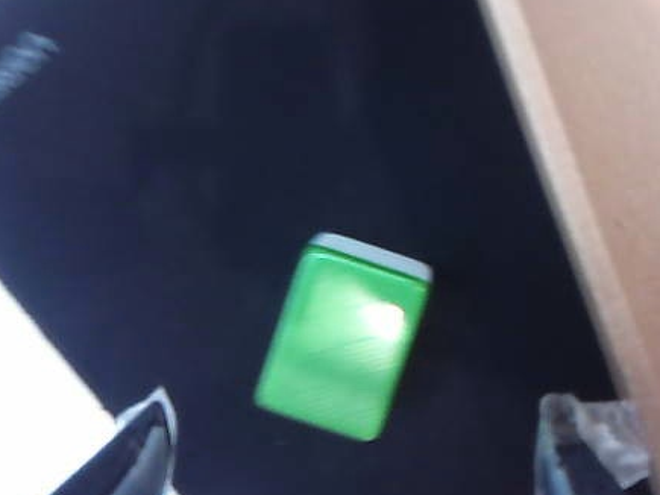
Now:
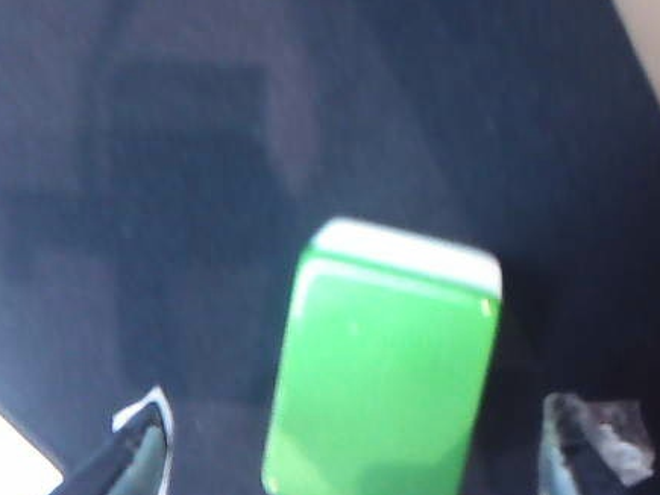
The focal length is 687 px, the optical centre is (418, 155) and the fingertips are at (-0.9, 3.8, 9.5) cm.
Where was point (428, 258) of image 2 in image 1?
[382, 256]
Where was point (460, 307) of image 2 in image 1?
[401, 285]
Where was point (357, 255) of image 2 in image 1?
[338, 250]
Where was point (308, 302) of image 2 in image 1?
[302, 273]
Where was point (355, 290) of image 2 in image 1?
[334, 268]
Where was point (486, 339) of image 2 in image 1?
[418, 306]
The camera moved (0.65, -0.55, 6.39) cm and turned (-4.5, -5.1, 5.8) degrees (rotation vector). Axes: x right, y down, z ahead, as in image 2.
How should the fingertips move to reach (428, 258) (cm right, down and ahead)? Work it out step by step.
In image 1: (382, 256)
Lens distortion: small
Corrected for the turn = (382, 256) rotated by (4.5, 5.1, -5.8) degrees = (451, 201)
Parallax in y = 201 - 258 = -57 px
Pixels from centre = 201 - 155 = 46 px
Depth = (focal length * move down - pixels from centre * move ahead) / parallax = (687 * (-0.55) - 46 * 6.39) / (-57) = (-377.85 - 293.94) / (-57) = -671.79 / (-57) = 11.8 cm
Right of the camera = (x - centre x) * depth / focal length = (428 - 418) * 11.8 / 687 = 0.2 cm
Down from the camera = (y - centre y) * depth / focal length = (258 - 155) * 11.8 / 687 = 1.8 cm
Offset = (right, down, depth) - fingertips = (0.2, 1.8, 11.8) - (-0.9, 3.8, 9.5) = (1.1, -2.0, 2.3) cm
Would the fingertips close on that exact spot? no
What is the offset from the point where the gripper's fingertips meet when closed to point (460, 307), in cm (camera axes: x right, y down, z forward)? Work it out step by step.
In image 1: (401, 285)
Lens distortion: small
Corrected for the turn = (401, 285) rotated by (4.5, 5.1, -5.8) degrees = (472, 228)
Parallax in y = 228 - 307 = -79 px
Pixels from centre = 228 - 155 = 73 px
Depth = (focal length * move down - pixels from centre * move ahead) / parallax = (687 * (-0.55) - 73 * 6.39) / (-79) = (-377.85 - 466.47) / (-79) = -844.32 / (-79) = 10.7 cm
Right of the camera = (x - centre x) * depth / focal length = (460 - 418) * 10.7 / 687 = 0.7 cm
Down from the camera = (y - centre y) * depth / focal length = (307 - 155) * 10.7 / 687 = 2.4 cm
Offset = (right, down, depth) - fingertips = (0.7, 2.4, 10.7) - (-0.9, 3.8, 9.5) = (1.6, -1.4, 1.2) cm
Would the fingertips close on that exact spot? no
